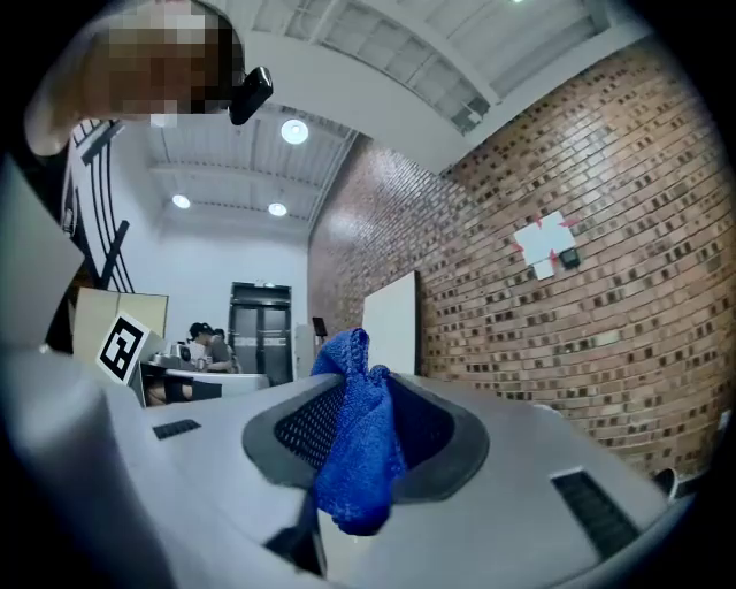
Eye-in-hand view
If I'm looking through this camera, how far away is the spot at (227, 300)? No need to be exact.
4.5 m.

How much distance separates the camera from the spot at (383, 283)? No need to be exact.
2.0 m.

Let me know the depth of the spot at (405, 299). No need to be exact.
1.5 m.

